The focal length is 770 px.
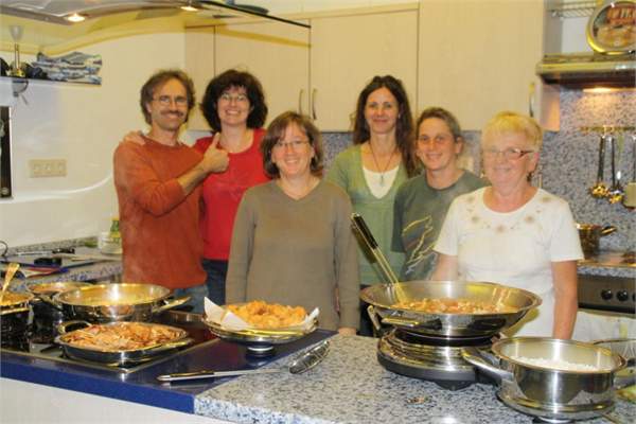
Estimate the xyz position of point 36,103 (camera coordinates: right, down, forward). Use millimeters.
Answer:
(-1376, -531, 3748)

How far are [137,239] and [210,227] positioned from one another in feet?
0.97

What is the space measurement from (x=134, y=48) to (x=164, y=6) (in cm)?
235

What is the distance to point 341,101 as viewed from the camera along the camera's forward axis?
4.05 meters

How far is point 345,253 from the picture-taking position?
2.54 meters

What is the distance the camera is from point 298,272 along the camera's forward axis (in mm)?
2477

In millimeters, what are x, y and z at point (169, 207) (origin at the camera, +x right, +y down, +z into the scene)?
(-569, -18, 2930)

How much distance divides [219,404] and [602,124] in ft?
9.70

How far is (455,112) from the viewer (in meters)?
3.77

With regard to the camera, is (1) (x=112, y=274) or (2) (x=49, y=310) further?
(1) (x=112, y=274)

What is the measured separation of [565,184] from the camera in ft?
13.1

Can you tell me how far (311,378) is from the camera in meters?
1.76

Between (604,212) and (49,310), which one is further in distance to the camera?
(604,212)

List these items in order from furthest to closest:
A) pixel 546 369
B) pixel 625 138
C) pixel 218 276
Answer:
pixel 625 138 > pixel 218 276 > pixel 546 369

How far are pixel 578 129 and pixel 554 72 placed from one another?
2.00 ft

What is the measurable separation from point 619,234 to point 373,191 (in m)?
1.54

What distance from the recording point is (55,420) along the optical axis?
1.86 meters

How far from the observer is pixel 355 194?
10.2ft

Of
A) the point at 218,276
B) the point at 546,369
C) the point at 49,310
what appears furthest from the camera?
the point at 218,276

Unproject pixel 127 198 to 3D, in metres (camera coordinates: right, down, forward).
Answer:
(-0.75, -0.05, 3.03)

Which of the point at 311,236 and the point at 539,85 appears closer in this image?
the point at 311,236

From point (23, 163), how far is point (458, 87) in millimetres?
2141

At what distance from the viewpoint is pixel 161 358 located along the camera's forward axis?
6.10ft
